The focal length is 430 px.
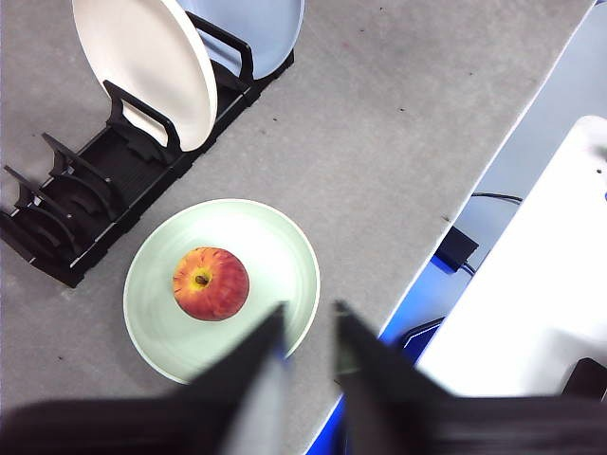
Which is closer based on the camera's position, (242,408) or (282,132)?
(242,408)

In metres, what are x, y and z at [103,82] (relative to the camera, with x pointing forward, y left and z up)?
(0.495, 0.236, 0.167)

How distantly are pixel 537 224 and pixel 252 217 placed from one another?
319 millimetres

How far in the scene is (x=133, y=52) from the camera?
49.2 centimetres

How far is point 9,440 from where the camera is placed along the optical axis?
5.2 centimetres

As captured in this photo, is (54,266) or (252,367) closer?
(252,367)

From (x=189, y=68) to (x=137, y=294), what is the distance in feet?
0.791

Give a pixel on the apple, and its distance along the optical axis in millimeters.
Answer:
(211,282), 399 millimeters

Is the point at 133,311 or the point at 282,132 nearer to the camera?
the point at 133,311

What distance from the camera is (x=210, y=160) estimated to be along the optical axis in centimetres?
53.5

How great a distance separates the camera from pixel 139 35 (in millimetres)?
468

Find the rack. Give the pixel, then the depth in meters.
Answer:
(96,190), 0.489 meters

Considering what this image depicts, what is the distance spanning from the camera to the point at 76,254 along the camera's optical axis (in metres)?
0.464

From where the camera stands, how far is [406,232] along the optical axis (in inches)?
19.21

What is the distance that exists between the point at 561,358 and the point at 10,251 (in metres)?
0.603

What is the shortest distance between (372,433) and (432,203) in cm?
44.7

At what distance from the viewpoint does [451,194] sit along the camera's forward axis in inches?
19.92

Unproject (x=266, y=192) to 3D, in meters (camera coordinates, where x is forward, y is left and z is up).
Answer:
(0.515, 0.053, 0.042)

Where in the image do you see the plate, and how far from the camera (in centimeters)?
[276, 257], 46.9 centimeters

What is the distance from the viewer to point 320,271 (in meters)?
0.473
